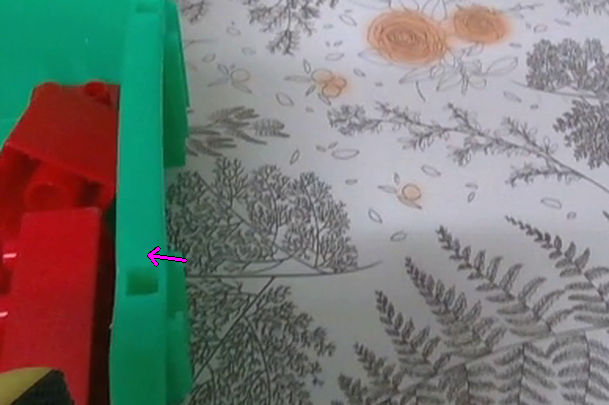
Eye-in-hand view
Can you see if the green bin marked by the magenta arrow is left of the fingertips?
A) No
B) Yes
B
